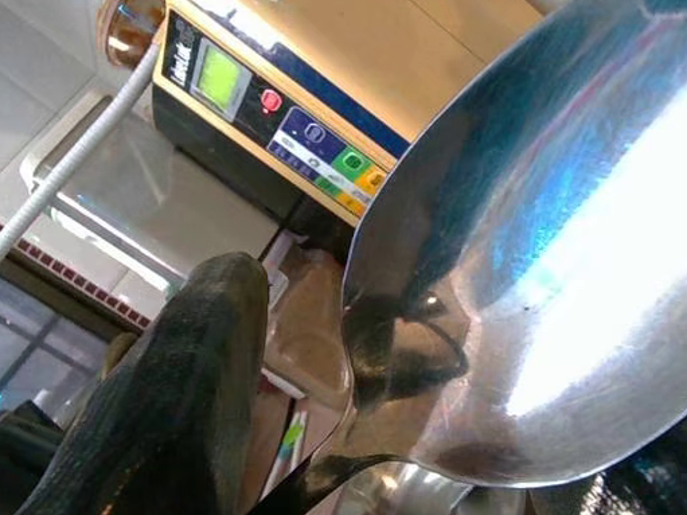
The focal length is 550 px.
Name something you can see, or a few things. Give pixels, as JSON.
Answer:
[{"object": "metal spoon", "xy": [596, 245]}]

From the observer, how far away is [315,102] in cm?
30.8

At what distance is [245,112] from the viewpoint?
1.171ft

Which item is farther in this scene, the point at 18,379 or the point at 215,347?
the point at 18,379

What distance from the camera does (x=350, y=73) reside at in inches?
11.05

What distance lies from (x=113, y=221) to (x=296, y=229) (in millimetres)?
161

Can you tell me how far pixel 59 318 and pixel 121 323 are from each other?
0.157 metres

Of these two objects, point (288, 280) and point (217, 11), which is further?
point (288, 280)

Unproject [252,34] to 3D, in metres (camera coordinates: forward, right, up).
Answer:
(0.288, -0.050, 0.121)

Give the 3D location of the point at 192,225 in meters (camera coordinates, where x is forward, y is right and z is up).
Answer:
(0.486, -0.137, 0.029)

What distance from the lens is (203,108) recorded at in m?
0.382

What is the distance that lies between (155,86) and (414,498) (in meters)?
0.328

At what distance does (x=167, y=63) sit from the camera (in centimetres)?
35.6

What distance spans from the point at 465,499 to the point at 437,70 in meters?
0.229

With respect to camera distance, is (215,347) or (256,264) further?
(256,264)

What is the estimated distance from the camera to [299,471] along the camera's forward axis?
82 millimetres

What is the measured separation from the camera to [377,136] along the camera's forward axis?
0.306 m

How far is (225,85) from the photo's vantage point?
0.344m
